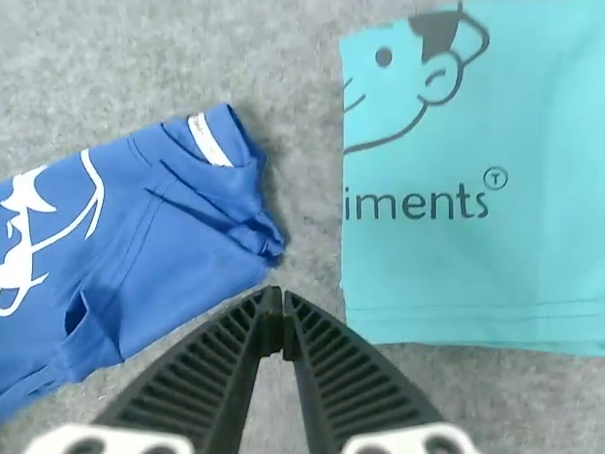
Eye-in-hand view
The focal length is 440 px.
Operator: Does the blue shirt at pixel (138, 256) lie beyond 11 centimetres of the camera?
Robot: Yes.
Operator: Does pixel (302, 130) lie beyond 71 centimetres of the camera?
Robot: No.
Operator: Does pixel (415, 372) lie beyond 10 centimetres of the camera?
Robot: Yes.
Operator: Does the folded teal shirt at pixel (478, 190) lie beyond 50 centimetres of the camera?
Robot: No.
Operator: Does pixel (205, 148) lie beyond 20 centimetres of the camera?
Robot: Yes.
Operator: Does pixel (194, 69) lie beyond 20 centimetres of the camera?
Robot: Yes.
